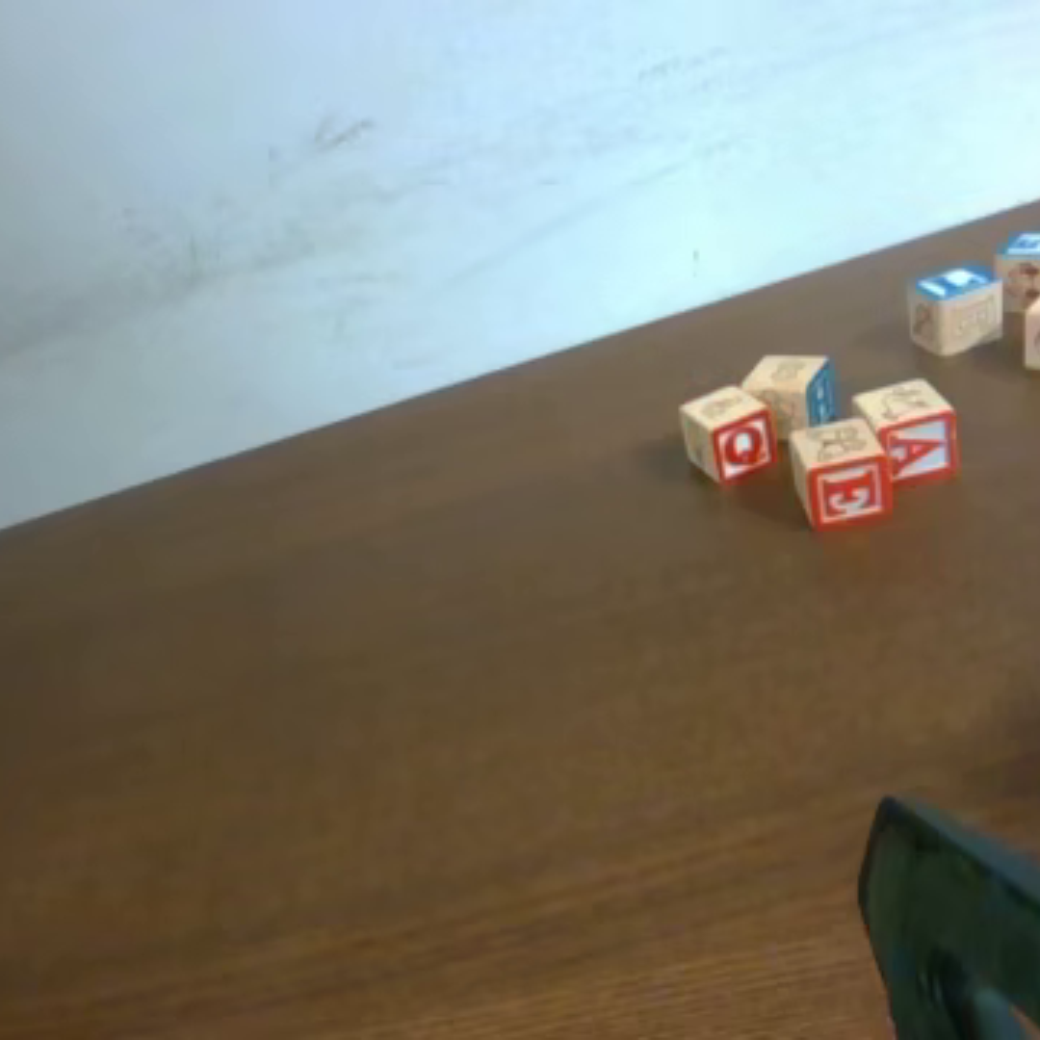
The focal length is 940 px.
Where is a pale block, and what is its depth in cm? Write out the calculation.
Position in the image: (905, 408)
Edges: (898, 386), (921, 482)
Size in pixels = sqrt((921 - 898)^2 + (482 - 386)^2) = 99 px
Physical size: about 4.0 cm
Depth = focal length * physical size / size in pixels = 940 * 4.0 / 99 = 38.0 cm
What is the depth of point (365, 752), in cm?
35.9
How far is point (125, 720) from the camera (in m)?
0.428
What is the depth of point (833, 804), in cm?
27.5
